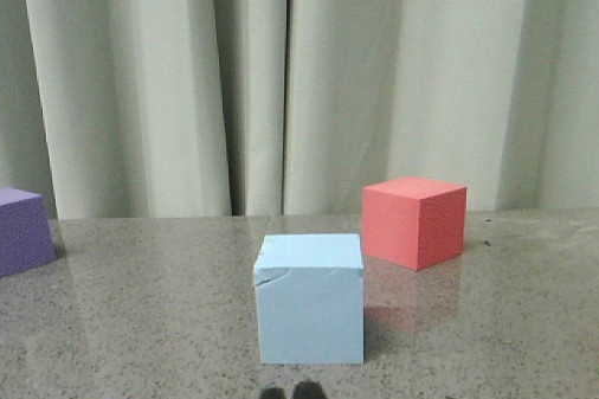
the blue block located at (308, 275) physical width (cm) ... 5.9
